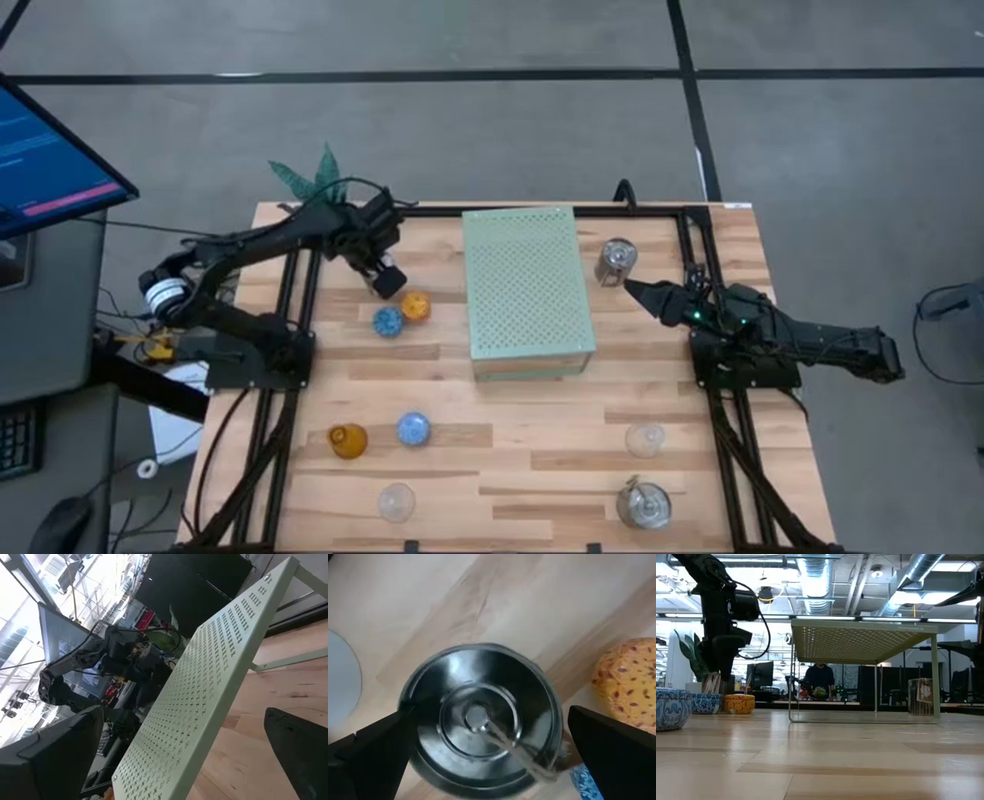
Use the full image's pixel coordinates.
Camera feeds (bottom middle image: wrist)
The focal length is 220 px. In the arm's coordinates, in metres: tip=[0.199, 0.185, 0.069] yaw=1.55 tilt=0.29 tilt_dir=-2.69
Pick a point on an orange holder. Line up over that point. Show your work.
Orange holder: at (647, 684)
Spot straight below the gripper: (494, 718)
Offset right in the image ≈ 0.090 m
Offset up in the image ≈ 0.013 m
Image right, in the arm's axes = (cos(yaw), sin(yaw)) = (cos(1.55), sin(1.55)) = (0.021, 1.000)
Image up, in the arm's axes = (-sin(yaw), cos(yaw)) = (-1.000, 0.021)
Move = offset right × image right + offset up × image up = 0.090 × (0.021, 1.000) + 0.013 × (-1.000, 0.021) = (-0.011, 0.090) m
New position = tip + move = (0.199, 0.185) + (-0.011, 0.090) = (0.188, 0.275) m
Length of the move = √((-0.011)² + 0.090²) = 0.091 m
Lined up to begin with (within 0.02 m)? 0.091 ≥ 0.02, so no
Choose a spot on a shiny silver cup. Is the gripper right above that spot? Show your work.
Shiny silver cup: at (480, 718)
Spot straight below the gripper: (494, 718)
Offset right in the image ≈ -0.006 m
Offset up in the image ≈ 0.003 m
Image right, in the arm's axes = (cos(yaw), sin(yaw)) = (cos(1.55), sin(1.55)) = (0.021, 1.000)
Image up, in the arm's axes = (-sin(yaw), cos(yaw)) = (-1.000, 0.021)
Move = offset right × image right + offset up × image up = -0.006 × (0.021, 1.000) + 0.003 × (-1.000, 0.021) = (-0.003, -0.006) m
New position = tip + move = (0.199, 0.185) + (-0.003, -0.006) = (0.196, 0.179) m
Length of the move = √((-0.003)² + (-0.006)²) = 0.007 m
Lined up (within 0.02 m)? 0.007 < 0.02, so yes
